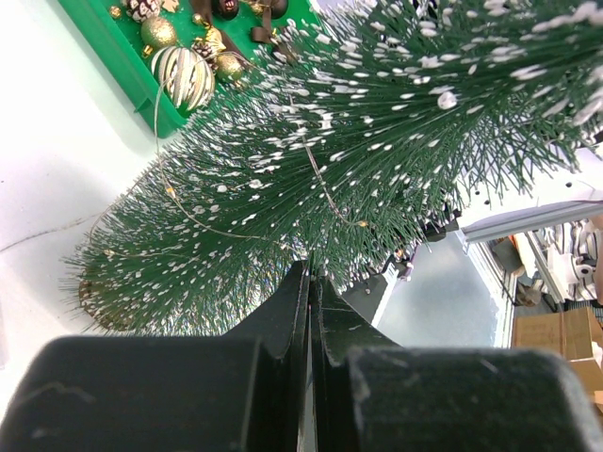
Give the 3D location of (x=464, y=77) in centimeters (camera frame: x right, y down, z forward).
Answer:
(4.7, -4.4, 10.8)

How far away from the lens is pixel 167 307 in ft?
0.74

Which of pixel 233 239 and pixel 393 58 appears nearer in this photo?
pixel 393 58

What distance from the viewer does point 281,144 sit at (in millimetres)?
150

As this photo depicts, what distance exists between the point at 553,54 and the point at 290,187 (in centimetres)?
9.8

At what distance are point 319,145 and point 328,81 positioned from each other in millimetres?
23

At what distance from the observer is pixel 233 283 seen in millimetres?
197

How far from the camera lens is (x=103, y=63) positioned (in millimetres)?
383

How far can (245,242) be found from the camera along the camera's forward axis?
0.18 m

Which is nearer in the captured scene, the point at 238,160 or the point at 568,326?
the point at 238,160

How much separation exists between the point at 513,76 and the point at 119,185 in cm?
35.9

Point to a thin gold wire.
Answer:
(188,215)

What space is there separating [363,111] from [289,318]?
0.08m

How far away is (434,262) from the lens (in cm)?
79.3

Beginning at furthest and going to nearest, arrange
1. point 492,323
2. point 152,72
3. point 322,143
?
point 492,323 > point 152,72 > point 322,143

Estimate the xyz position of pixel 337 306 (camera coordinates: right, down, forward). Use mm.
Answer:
(8, 21, 97)

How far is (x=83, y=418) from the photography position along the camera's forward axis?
1.18 inches

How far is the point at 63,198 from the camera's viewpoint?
32.7 cm
